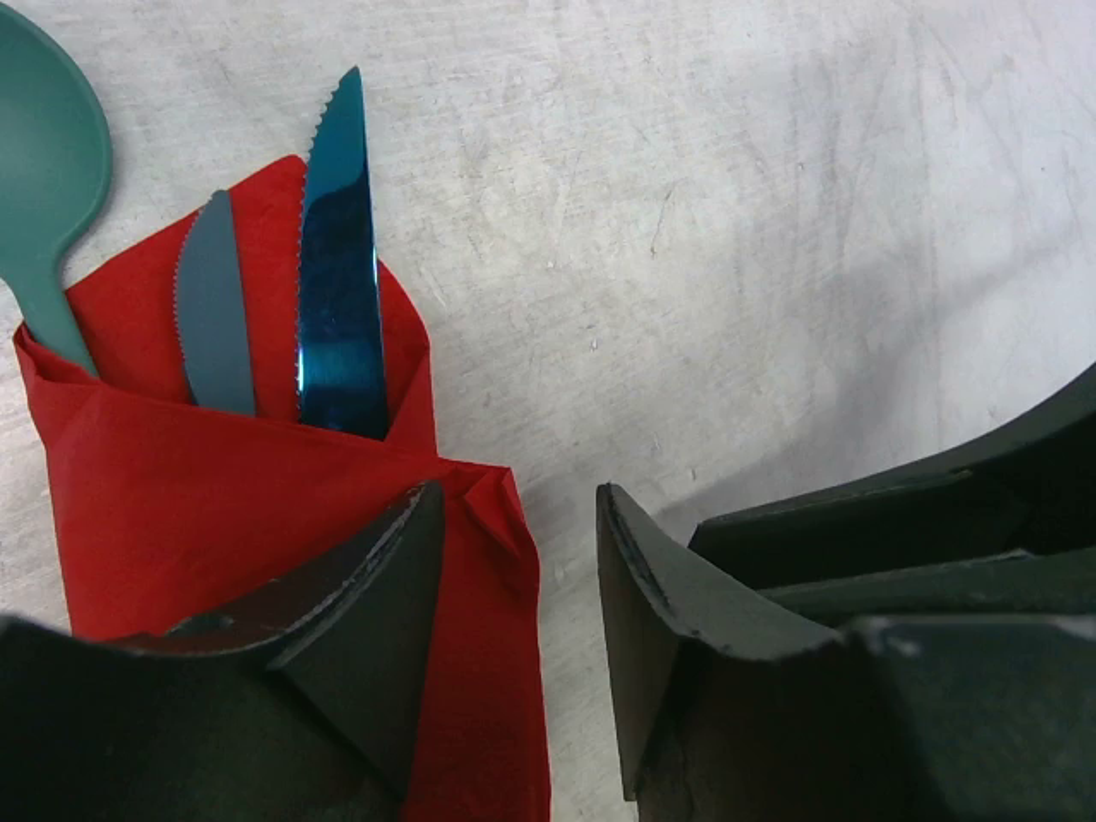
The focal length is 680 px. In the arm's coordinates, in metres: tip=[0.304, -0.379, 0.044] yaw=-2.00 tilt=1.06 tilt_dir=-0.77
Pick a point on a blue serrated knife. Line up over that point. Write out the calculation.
Blue serrated knife: at (339, 355)
Where the gripper would land: (499, 494)
Offset right in the image ≈ -0.035 m
Offset up in the image ≈ 0.031 m
Image right, in the arm's axes = (cos(yaw), sin(yaw)) = (cos(-2.00), sin(-2.00)) = (-0.416, -0.909)
Image up, in the arm's axes = (-sin(yaw), cos(yaw)) = (0.909, -0.416)
Move = offset right × image right + offset up × image up = -0.035 × (-0.416, -0.909) + 0.031 × (0.909, -0.416) = (0.043, 0.019) m
Goal = tip + move = (0.304, -0.379) + (0.043, 0.019) = (0.347, -0.360) m
Length of the move = √(0.043² + 0.019²) = 0.047 m
Already lined up (within 0.02 m)? 0.047 ≥ 0.02, so no
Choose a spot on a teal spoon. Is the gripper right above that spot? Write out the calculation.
Teal spoon: at (55, 137)
Where the gripper would land: (499, 494)
Offset right in the image ≈ -0.089 m
Offset up in the image ≈ 0.066 m
Image right, in the arm's axes = (cos(yaw), sin(yaw)) = (cos(-2.00), sin(-2.00)) = (-0.416, -0.909)
Image up, in the arm's axes = (-sin(yaw), cos(yaw)) = (0.909, -0.416)
Move = offset right × image right + offset up × image up = -0.089 × (-0.416, -0.909) + 0.066 × (0.909, -0.416) = (0.097, 0.053) m
Goal = tip + move = (0.304, -0.379) + (0.097, 0.053) = (0.401, -0.326) m
Length of the move = √(0.097² + 0.053²) = 0.111 m
Lined up (within 0.02 m)? 0.111 ≥ 0.02, so no
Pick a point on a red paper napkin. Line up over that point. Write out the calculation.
Red paper napkin: at (184, 504)
Where the gripper would land: (499, 494)
Offset right in the image ≈ -0.066 m
Offset up in the image ≈ 0.000 m
Image right, in the arm's axes = (cos(yaw), sin(yaw)) = (cos(-2.00), sin(-2.00)) = (-0.416, -0.909)
Image up, in the arm's axes = (-sin(yaw), cos(yaw)) = (0.909, -0.416)
Move = offset right × image right + offset up × image up = -0.066 × (-0.416, -0.909) + 0.000 × (0.909, -0.416) = (0.027, 0.060) m
Goal = tip + move = (0.304, -0.379) + (0.027, 0.060) = (0.331, -0.319) m
Length of the move = √(0.027² + 0.060²) = 0.066 m
Already lined up (within 0.02 m)? 0.066 ≥ 0.02, so no
